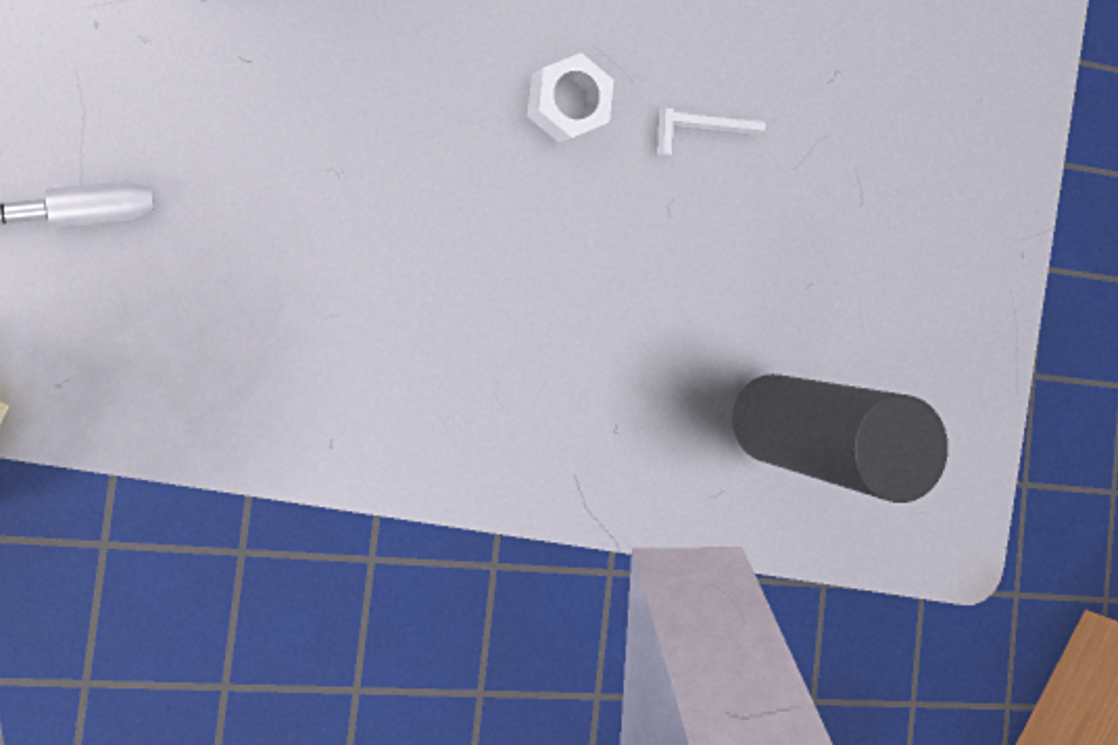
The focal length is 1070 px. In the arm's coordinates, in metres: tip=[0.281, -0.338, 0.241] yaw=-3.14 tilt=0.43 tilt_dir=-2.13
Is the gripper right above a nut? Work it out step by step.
Nut: at (591, 88)
Going straight down, the gripper lands at: (213, 372)
Offset right in the picture: about 0.128 m
Offset up in the picture: about 0.096 m
Picture right, in the arm's axes = (cos(yaw), sin(yaw)) = (cos(-3.14), sin(-3.14)) = (-1.000, -0.002)
Picture up, in the arm's axes = (-sin(yaw), cos(yaw)) = (0.002, -1.000)
Move = offset right * picture right + offset up * picture up = 0.128 * (-1.000, -0.002) + 0.096 * (0.002, -1.000) = (-0.128, -0.096) m
New position = tip + move = (0.281, -0.338) + (-0.128, -0.096) = (0.153, -0.434) m
Distance to move = sqrt((-0.128)^2 + (-0.096)^2) = 0.160 m
Lined up (within 0.02 m)? 0.160 >= 0.02, so no
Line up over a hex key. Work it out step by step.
Hex key: at (701, 122)
Going straight down, the gripper lands at: (213, 372)
Offset right in the picture: about 0.172 m
Offset up in the picture: about 0.086 m
Picture right, in the arm's axes = (cos(yaw), sin(yaw)) = (cos(-3.14), sin(-3.14)) = (-1.000, -0.002)
Picture up, in the arm's axes = (-sin(yaw), cos(yaw)) = (0.002, -1.000)
Move = offset right * picture right + offset up * picture up = 0.172 * (-1.000, -0.002) + 0.086 * (0.002, -1.000) = (-0.172, -0.086) m
New position = tip + move = (0.281, -0.338) + (-0.172, -0.086) = (0.109, -0.424) m
Distance to move = sqrt((-0.172)^2 + (-0.086)^2) = 0.192 m
Lined up before moving (within 0.02 m)? 0.192 >= 0.02, so no
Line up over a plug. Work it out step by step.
Plug: at (61, 207)
Going straight down, the gripper lands at: (213, 372)
Offset right in the picture: about -0.046 m
Offset up in the picture: about 0.053 m
Picture right, in the arm's axes = (cos(yaw), sin(yaw)) = (cos(-3.14), sin(-3.14)) = (-1.000, -0.002)
Picture up, in the arm's axes = (-sin(yaw), cos(yaw)) = (0.002, -1.000)
Move = offset right * picture right + offset up * picture up = -0.046 * (-1.000, -0.002) + 0.053 * (0.002, -1.000) = (0.046, -0.053) m
New position = tip + move = (0.281, -0.338) + (0.046, -0.053) = (0.327, -0.391) m
Distance to move = sqrt(0.046^2 + (-0.053)^2) = 0.070 m
Lined up before moving (within 0.02 m)? 0.070 >= 0.02, so no
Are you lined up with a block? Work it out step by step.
Block: at (1112, 725)
Going straight down, the gripper lands at: (213, 372)
Offset right in the picture: about 0.318 m
Offset up in the picture: about -0.134 m
Picture right, in the arm's axes = (cos(yaw), sin(yaw)) = (cos(-3.14), sin(-3.14)) = (-1.000, -0.002)
Picture up, in the arm's axes = (-sin(yaw), cos(yaw)) = (0.002, -1.000)
Move = offset right * picture right + offset up * picture up = 0.318 * (-1.000, -0.002) + (-0.134) * (0.002, -1.000) = (-0.318, 0.133) m
New position = tip + move = (0.281, -0.338) + (-0.318, 0.133) = (-0.037, -0.205) m
Distance to move = sqrt((-0.318)^2 + 0.133^2) = 0.345 m
Lined up (within 0.02 m)? 0.345 >= 0.02, so no
